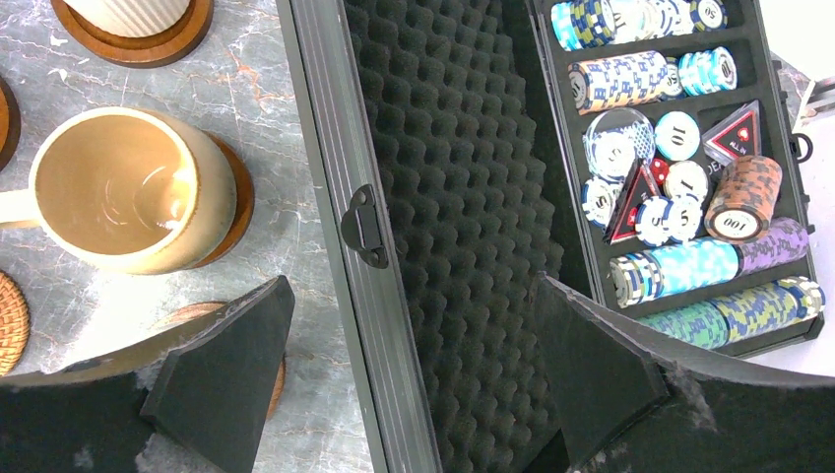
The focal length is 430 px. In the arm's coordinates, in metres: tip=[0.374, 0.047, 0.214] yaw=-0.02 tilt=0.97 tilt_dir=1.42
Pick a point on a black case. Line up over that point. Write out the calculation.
Black case: at (314, 25)
Spot straight below the gripper: (401, 283)
Offset right in the image ≈ -0.036 m
Offset up in the image ≈ 0.106 m
Image right, in the arm's axes = (cos(yaw), sin(yaw)) = (cos(-0.02), sin(-0.02)) = (1.000, -0.020)
Image up, in the arm's axes = (-sin(yaw), cos(yaw)) = (0.020, 1.000)
Move = offset right × image right + offset up × image up = -0.036 × (1.000, -0.020) + 0.106 × (0.020, 1.000) = (-0.034, 0.107) m
Goal = tip + move = (0.374, 0.047) + (-0.034, 0.107) = (0.340, 0.154) m
Length of the move = √((-0.034)² + 0.107²) = 0.112 m
Already lined up (within 0.02 m)? 0.112 ≥ 0.02, so no
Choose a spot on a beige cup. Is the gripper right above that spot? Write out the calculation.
Beige cup: at (129, 197)
Spot straight below the gripper: (401, 283)
Offset right in the image ≈ -0.165 m
Offset up in the image ≈ 0.055 m
Image right, in the arm's axes = (cos(yaw), sin(yaw)) = (cos(-0.02), sin(-0.02)) = (1.000, -0.020)
Image up, in the arm's axes = (-sin(yaw), cos(yaw)) = (0.020, 1.000)
Move = offset right × image right + offset up × image up = -0.165 × (1.000, -0.020) + 0.055 × (0.020, 1.000) = (-0.164, 0.058) m
Goal = tip + move = (0.374, 0.047) + (-0.164, 0.058) = (0.210, 0.105) m
Length of the move = √((-0.164)² + 0.058²) = 0.174 m
Lined up (within 0.02 m)? 0.174 ≥ 0.02, so no
